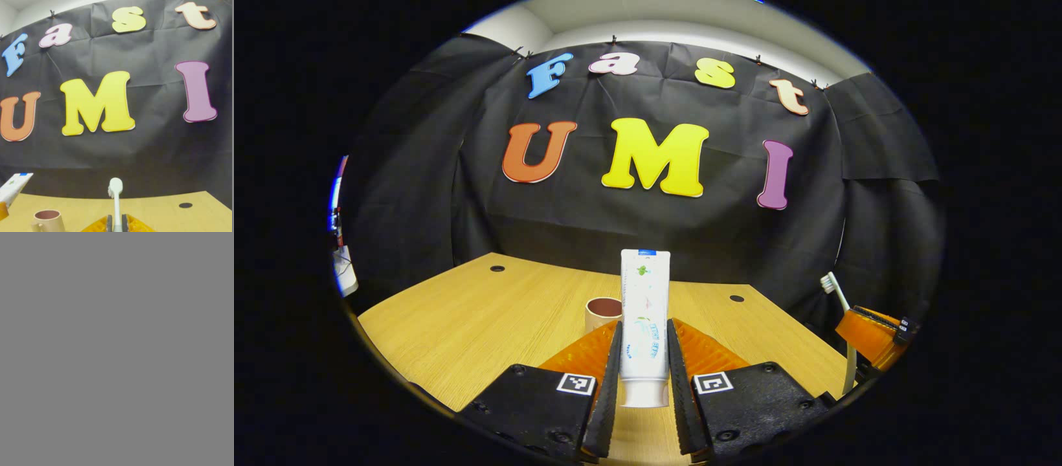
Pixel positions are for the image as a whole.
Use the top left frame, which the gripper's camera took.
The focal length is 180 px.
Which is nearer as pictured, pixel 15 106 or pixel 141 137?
pixel 141 137

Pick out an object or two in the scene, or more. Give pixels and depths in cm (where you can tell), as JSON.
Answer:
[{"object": "cup", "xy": [50, 226], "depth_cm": 33.4}, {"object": "tube", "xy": [8, 191]}, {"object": "pale toothbrush", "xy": [116, 197]}]

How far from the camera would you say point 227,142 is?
656 millimetres

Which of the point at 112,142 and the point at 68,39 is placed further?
the point at 68,39

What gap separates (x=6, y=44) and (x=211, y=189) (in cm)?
184.4

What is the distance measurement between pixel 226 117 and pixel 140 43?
1.987ft

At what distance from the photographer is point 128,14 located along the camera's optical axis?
3.038 ft

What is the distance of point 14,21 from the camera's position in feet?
4.193

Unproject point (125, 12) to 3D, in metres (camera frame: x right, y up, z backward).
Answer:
(0.056, 0.760, -0.933)

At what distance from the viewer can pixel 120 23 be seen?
3.045 ft

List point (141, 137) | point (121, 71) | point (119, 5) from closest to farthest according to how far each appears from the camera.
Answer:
point (141, 137) → point (121, 71) → point (119, 5)

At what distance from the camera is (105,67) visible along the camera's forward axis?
884 millimetres

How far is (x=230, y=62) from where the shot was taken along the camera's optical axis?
690mm

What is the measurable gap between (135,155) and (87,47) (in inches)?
28.87

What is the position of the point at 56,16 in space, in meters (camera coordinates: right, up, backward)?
(-0.454, 0.900, -1.095)

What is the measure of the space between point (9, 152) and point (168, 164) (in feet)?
2.968

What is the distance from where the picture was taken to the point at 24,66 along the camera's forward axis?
3.422 feet

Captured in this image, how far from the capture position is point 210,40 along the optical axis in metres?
0.735
